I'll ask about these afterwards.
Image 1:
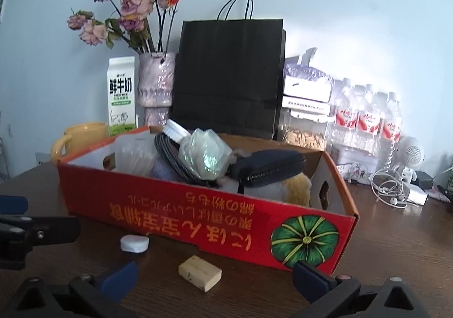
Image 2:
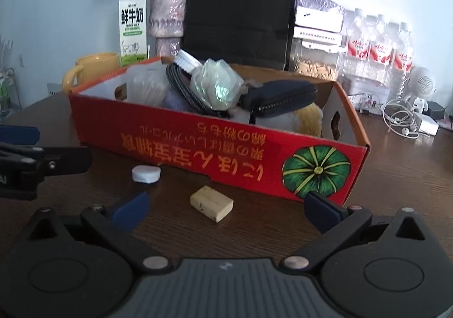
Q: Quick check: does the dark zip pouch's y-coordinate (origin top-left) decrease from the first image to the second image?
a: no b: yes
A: b
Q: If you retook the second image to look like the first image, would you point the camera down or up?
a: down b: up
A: b
